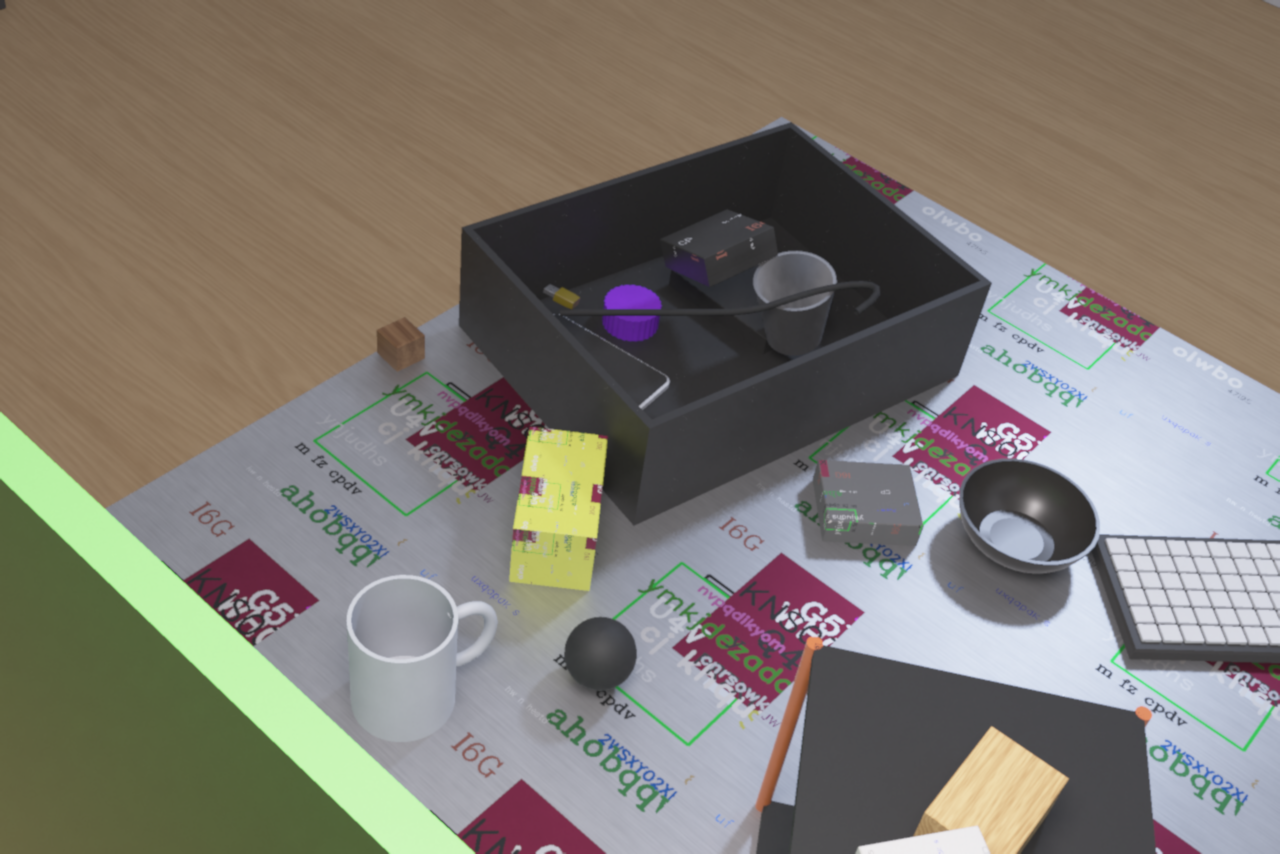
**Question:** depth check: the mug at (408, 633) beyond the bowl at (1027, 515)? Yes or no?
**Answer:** No.

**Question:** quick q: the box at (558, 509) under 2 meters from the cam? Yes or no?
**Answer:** Yes.

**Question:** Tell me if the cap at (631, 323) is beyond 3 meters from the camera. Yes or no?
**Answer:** No.

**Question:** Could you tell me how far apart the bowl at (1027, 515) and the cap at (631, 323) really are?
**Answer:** Approx. 0.41 meters.

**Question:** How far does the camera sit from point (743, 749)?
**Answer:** Approx. 1.11 meters.

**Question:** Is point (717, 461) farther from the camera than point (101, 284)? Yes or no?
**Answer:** No.

